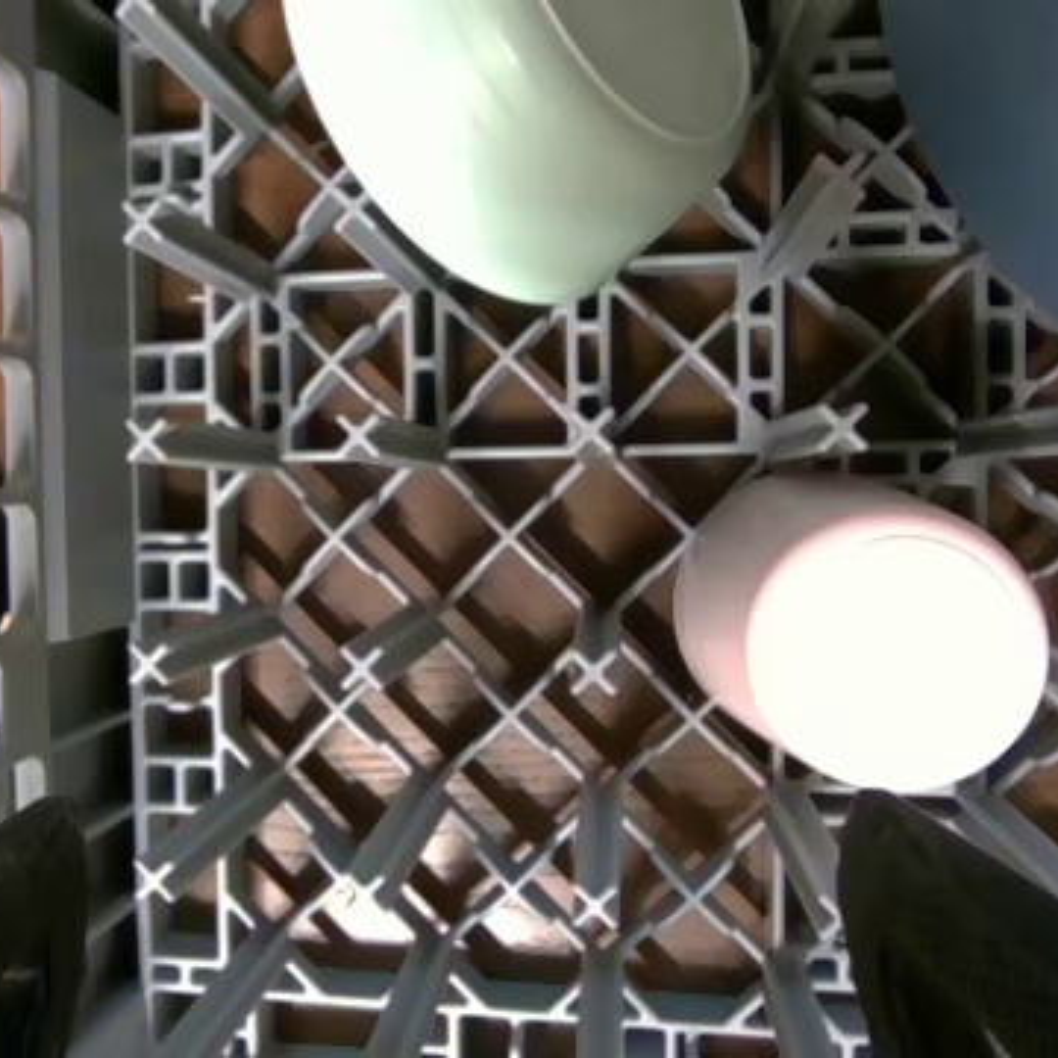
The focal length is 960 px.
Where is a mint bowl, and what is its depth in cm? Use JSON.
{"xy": [518, 133], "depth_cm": 18.8}
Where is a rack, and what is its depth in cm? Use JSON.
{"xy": [16, 442], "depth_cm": 26.6}
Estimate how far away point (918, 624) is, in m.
0.184
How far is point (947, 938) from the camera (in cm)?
7.1
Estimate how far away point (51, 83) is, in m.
0.269
